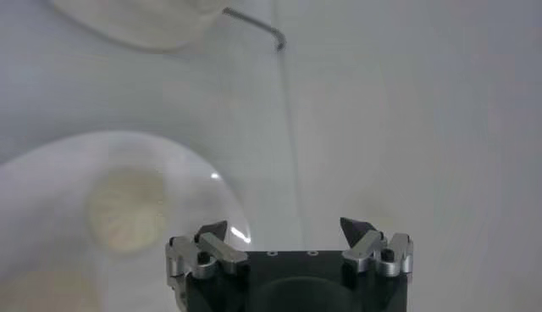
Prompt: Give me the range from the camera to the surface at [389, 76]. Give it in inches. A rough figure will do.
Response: 18

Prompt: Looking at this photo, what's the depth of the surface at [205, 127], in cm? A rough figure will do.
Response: 41

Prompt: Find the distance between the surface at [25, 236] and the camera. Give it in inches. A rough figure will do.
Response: 9

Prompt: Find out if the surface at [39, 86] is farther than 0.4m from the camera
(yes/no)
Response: No.

